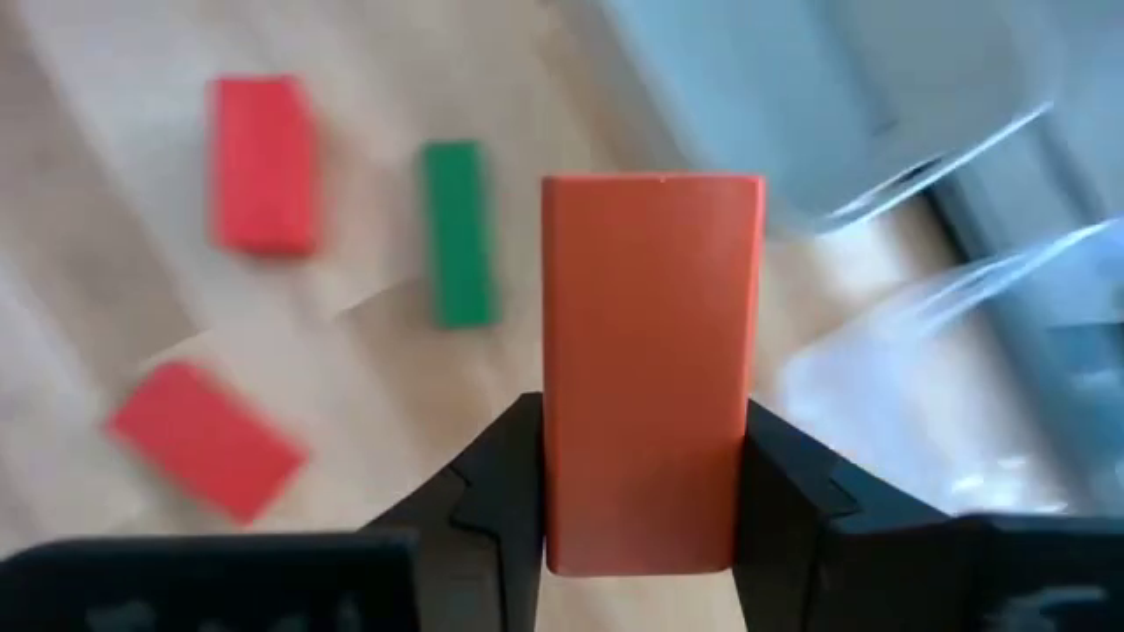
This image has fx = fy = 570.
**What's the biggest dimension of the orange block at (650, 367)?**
About 5.8cm.

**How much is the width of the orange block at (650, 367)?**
About 2.8cm.

